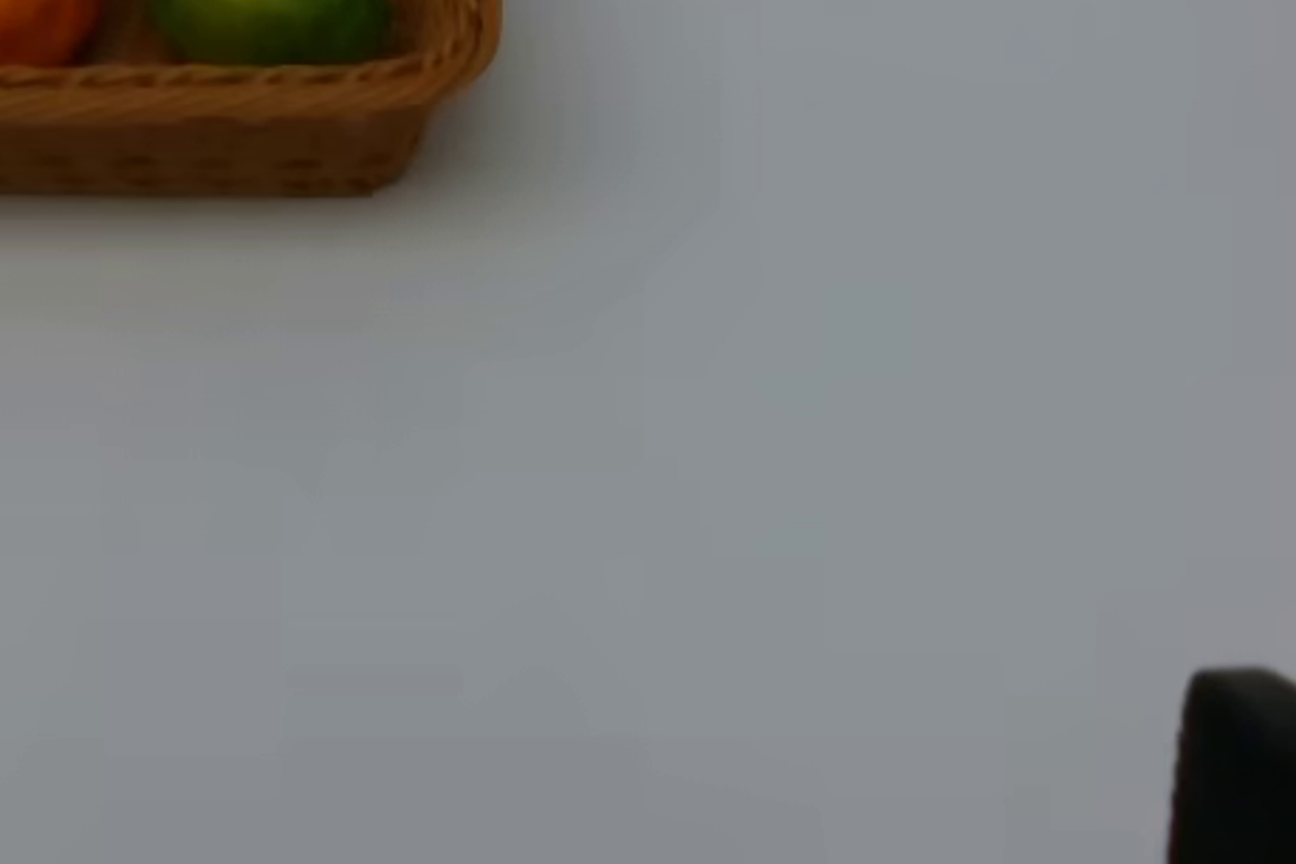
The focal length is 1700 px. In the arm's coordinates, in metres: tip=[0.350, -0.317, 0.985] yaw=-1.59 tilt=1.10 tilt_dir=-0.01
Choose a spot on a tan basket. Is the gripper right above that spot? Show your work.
Tan basket: at (26, 120)
Where the gripper would land: below the image
Offset right in the image ≈ -0.130 m
Offset up in the image ≈ 0.306 m
Image right, in the arm's axes = (cos(yaw), sin(yaw)) = (cos(-1.59), sin(-1.59)) = (-0.019, -1.000)
Image up, in the arm's axes = (-sin(yaw), cos(yaw)) = (1.000, -0.019)
Move = offset right × image right + offset up × image up = -0.130 × (-0.019, -1.000) + 0.306 × (1.000, -0.019) = (0.308, 0.124) m
Goal = tip + move = (0.350, -0.317) + (0.308, 0.124) = (0.658, -0.193) m
Length of the move = √(0.308² + 0.124²) = 0.332 m
Lined up (within 0.02 m)? 0.332 ≥ 0.02, so no
